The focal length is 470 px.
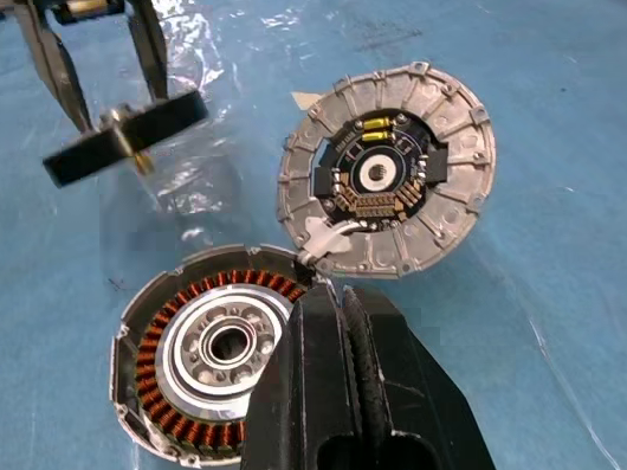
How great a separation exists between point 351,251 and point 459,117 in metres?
0.066

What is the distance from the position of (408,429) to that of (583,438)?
16.1cm

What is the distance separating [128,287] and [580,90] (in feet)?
1.062

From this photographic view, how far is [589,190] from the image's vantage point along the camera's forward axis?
272 millimetres

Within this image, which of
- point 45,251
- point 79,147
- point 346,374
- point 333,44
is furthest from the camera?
point 333,44

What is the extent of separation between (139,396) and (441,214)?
5.22 inches

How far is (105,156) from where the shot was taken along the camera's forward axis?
0.189 metres

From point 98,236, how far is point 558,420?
10.04 inches

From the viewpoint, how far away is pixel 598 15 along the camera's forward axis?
1.334 ft

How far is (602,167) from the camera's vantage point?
0.284 metres

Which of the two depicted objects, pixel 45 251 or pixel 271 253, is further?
pixel 45 251

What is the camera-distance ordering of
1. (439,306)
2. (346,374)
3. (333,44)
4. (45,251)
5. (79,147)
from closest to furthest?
(346,374), (79,147), (439,306), (45,251), (333,44)

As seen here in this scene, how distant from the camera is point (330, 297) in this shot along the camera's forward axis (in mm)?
93

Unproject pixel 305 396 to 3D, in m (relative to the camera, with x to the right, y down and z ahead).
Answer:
(-0.001, 0.023, 0.066)

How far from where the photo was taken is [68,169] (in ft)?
0.613

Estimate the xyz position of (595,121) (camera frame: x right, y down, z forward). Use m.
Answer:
(0.180, -0.072, 0.314)

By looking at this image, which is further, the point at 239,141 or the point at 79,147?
the point at 239,141

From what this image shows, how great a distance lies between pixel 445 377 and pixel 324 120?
0.154m

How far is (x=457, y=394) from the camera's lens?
0.231ft

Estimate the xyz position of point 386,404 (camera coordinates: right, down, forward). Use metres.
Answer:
(0.010, 0.023, 0.065)

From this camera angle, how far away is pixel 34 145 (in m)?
0.352

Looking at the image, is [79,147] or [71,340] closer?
[79,147]

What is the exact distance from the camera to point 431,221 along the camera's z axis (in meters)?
0.180
